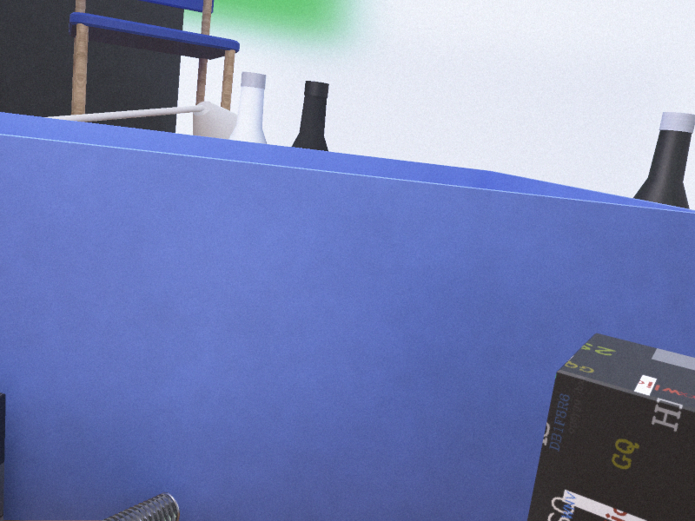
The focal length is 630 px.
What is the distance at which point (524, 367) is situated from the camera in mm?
406

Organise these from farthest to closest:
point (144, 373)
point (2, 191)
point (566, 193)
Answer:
point (566, 193) → point (144, 373) → point (2, 191)

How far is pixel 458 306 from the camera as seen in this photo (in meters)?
0.388

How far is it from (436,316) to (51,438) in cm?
23.5

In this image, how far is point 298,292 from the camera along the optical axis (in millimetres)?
369

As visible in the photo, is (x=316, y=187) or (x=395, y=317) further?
(x=395, y=317)

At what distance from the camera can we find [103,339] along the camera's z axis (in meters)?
0.355

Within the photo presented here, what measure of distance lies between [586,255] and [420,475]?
0.176 metres

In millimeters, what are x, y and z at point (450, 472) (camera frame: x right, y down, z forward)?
(67, 138, 413)

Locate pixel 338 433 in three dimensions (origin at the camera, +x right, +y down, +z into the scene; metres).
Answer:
(-0.006, 0.107, 0.392)

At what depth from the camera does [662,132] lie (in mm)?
615

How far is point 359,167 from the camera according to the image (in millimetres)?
754

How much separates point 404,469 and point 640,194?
0.389 m

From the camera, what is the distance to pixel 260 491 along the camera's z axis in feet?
1.285

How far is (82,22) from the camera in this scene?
1.590 metres

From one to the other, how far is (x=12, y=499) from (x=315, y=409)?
18.1 cm

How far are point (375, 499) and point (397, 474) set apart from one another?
22 millimetres

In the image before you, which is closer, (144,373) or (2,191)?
(2,191)

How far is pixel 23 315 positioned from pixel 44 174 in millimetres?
78

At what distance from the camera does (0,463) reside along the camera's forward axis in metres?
0.340

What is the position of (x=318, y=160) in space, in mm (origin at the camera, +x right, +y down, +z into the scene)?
(-34, -118, 744)

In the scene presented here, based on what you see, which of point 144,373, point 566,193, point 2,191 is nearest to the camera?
point 2,191

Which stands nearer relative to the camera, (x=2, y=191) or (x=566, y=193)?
(x=2, y=191)
